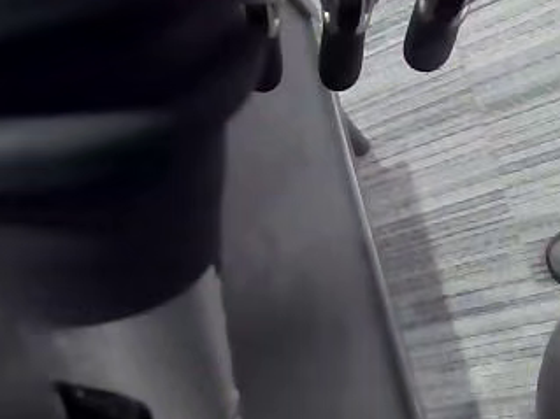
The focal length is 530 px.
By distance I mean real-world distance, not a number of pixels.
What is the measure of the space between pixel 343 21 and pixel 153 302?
0.118 metres

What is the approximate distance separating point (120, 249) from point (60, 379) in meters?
0.022

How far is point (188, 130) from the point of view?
0.056 m

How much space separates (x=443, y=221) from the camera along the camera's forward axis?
0.613 meters

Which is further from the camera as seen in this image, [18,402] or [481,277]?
[481,277]

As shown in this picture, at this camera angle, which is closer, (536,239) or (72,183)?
(72,183)

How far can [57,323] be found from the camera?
0.061 meters

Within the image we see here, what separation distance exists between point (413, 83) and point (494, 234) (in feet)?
0.673

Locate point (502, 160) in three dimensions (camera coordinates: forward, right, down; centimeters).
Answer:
(59.5, 24.6, -5.4)

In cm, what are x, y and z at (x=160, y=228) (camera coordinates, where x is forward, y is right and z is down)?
(6.0, -1.4, 0.2)

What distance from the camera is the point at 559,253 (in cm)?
55.6

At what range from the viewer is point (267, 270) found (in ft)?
0.774

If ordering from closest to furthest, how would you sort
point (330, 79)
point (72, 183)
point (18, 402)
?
point (72, 183) < point (18, 402) < point (330, 79)

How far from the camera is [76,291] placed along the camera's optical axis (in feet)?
0.194

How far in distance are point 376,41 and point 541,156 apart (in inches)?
9.61

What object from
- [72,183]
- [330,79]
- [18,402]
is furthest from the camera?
[330,79]

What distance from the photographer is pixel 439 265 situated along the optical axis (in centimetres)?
60.8

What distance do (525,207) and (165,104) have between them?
0.594 metres

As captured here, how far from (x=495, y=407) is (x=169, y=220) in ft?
1.950

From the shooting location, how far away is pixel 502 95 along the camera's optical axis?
603mm

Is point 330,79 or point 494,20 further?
point 494,20

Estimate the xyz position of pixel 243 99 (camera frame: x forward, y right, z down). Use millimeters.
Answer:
(63, -4, -13)

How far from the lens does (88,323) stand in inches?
2.42
